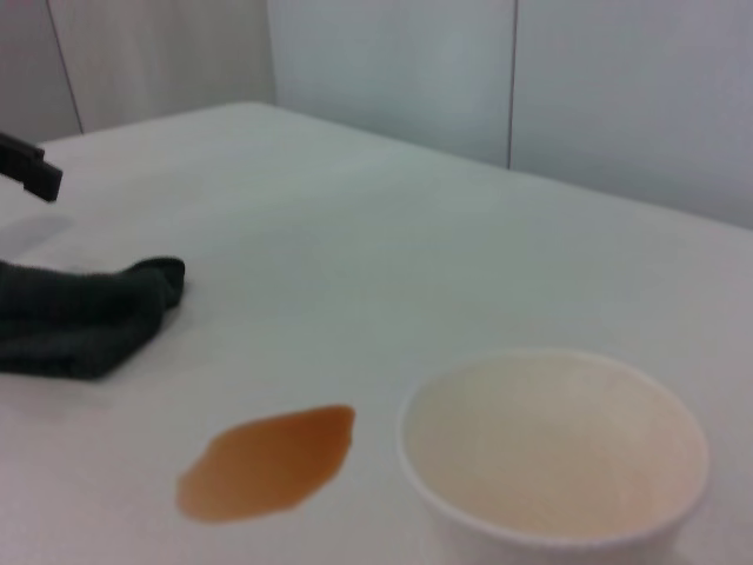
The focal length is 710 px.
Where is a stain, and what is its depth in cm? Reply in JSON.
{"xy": [265, 465], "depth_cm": 28.6}
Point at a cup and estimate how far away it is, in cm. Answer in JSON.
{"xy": [545, 456], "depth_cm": 27.0}
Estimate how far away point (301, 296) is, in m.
0.421
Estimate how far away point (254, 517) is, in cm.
26.1
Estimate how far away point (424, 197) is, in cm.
56.1
